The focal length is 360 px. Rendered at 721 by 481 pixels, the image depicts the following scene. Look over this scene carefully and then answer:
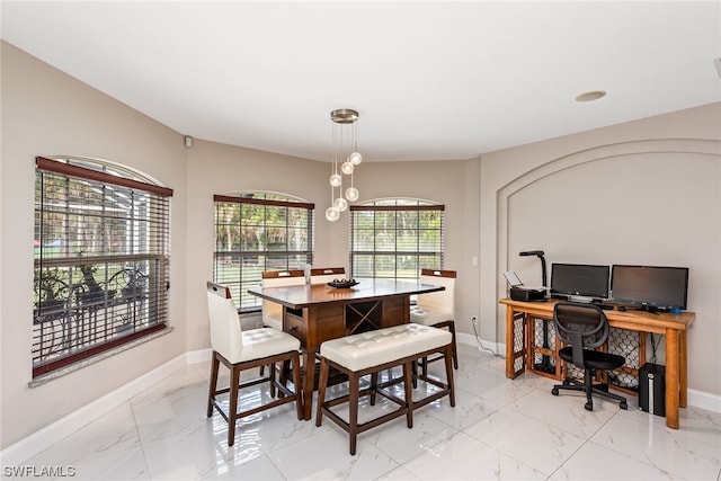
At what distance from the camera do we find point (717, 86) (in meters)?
2.54

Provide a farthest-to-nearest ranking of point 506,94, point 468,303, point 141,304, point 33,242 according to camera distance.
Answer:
point 468,303
point 141,304
point 506,94
point 33,242

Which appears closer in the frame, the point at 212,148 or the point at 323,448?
the point at 323,448

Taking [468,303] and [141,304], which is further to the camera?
[468,303]

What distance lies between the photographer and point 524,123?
335 centimetres

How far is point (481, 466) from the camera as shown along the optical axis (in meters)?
2.16

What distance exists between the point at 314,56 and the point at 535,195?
3.03m

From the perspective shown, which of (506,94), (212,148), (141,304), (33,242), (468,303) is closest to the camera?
(33,242)

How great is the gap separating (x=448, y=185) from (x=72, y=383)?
14.3 ft

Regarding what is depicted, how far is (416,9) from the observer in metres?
1.72

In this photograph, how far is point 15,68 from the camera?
6.97 feet

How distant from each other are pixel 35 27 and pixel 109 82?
648 millimetres

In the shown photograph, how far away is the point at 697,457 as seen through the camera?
2275 millimetres

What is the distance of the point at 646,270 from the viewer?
122 inches

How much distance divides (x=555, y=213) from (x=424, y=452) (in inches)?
113

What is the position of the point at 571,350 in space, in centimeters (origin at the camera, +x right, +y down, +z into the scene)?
(186, 97, 314)

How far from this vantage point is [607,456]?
7.47 ft

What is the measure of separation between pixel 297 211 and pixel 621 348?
3.88m

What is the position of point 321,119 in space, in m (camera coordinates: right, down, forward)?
(-0.36, -1.11, 3.29)

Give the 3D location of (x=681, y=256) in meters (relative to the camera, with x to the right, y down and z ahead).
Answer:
(2.78, 0.14, 3.09)

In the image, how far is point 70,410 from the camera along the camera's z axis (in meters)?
2.51

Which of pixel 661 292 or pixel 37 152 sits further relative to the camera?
pixel 661 292

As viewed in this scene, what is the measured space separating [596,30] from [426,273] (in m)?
2.71
